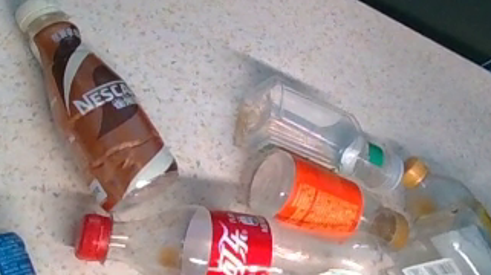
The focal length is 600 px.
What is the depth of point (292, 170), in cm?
46.5
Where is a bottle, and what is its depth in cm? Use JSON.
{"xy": [124, 158], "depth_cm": 38.5}
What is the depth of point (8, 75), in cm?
41.9
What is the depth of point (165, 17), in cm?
52.8
